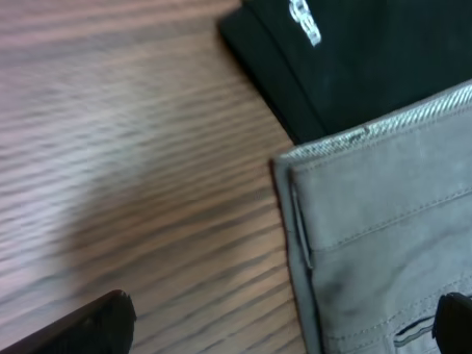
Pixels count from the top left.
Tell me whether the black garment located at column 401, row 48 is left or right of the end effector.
Right for the black garment located at column 401, row 48.
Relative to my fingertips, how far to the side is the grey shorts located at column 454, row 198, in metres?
Approximately 0.079 metres right.
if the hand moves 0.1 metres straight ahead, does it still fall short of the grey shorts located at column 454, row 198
No
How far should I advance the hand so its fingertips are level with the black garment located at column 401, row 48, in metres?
Roughly 0.102 metres ahead of the tips.
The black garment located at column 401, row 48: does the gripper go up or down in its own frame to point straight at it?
Go up.
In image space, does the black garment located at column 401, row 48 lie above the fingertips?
Yes.
